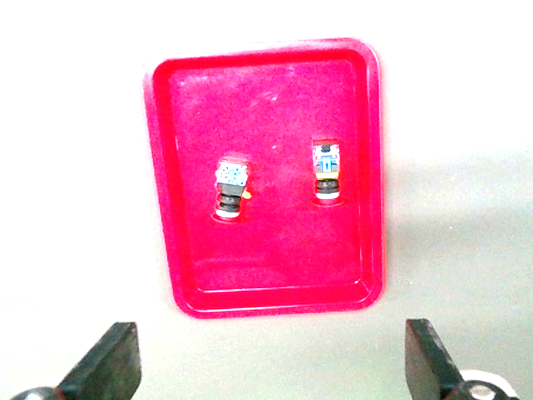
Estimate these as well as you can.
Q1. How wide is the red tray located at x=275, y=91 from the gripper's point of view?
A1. 26.5 cm.

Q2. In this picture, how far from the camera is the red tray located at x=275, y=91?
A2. 53.4 cm.

